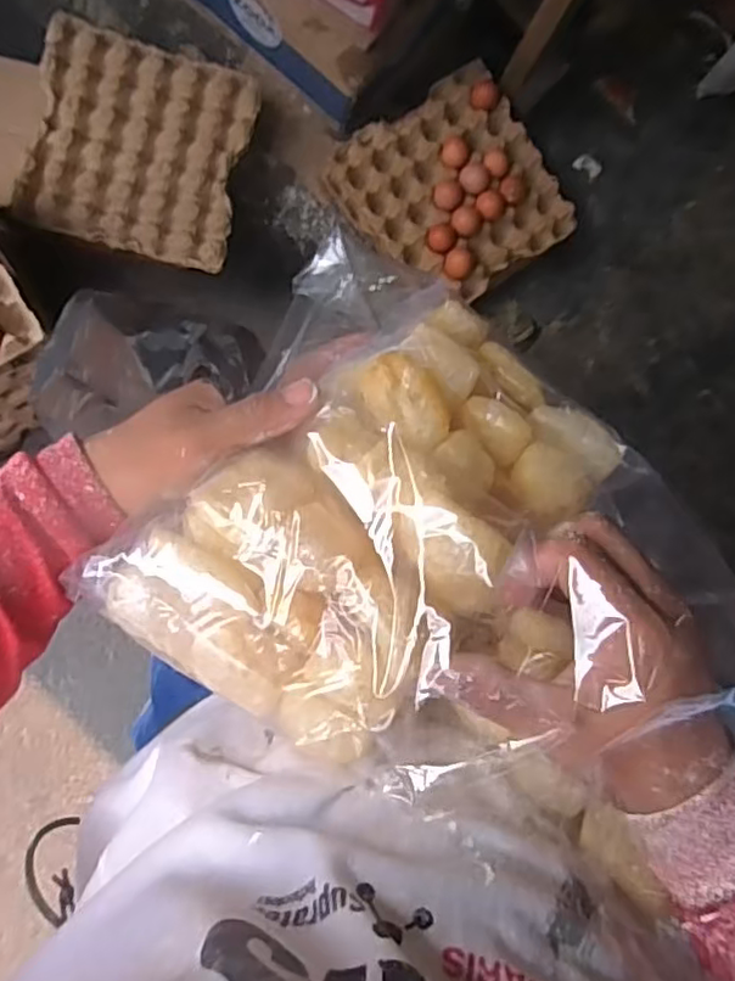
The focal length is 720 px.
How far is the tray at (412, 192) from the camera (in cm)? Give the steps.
Edges: (370, 123), (480, 297)
Real size ≈ 33.2 cm
Apparent size = √((480 − 370)² + (297 − 123)²) = 206 px
Depth = focal length × real size ÷ apparent size = 720 × 33.2 ÷ 206 = 116.0 cm
